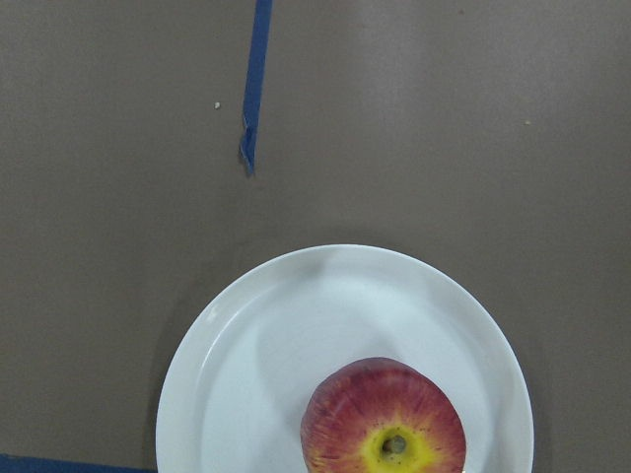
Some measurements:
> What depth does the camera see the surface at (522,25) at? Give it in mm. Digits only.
275
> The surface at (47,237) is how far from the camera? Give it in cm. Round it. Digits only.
26
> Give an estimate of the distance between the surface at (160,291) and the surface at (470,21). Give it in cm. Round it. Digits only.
24
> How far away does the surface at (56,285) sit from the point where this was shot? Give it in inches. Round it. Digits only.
10
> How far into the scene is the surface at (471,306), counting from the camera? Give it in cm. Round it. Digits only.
24
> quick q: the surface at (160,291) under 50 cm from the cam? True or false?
true
